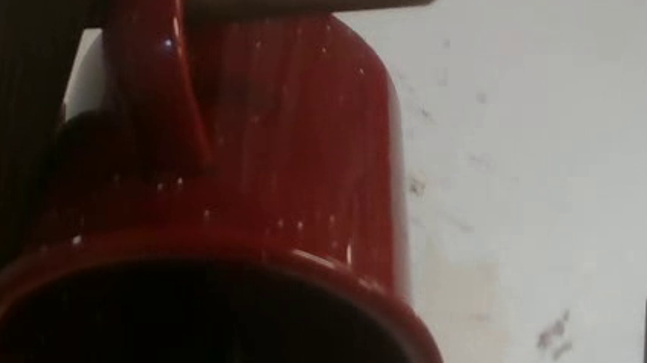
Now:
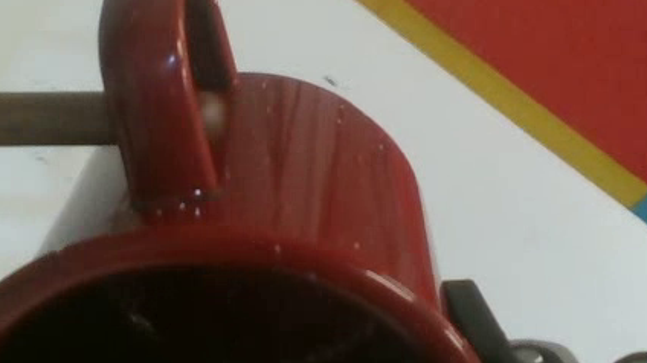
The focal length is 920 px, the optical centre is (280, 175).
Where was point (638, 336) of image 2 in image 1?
out of view
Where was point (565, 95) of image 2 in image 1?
out of view
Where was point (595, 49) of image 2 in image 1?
out of view
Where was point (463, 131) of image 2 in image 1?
out of view
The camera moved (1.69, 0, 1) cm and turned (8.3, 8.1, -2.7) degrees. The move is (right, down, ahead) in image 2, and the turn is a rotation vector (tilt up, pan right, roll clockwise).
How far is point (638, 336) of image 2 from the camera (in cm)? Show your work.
Same point in image 1: out of view, so can't triangulate
Estimated depth ≈ 49.8 cm
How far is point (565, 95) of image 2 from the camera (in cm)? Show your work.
Same point in image 1: out of view, so can't triangulate
Estimated depth ≈ 90.4 cm
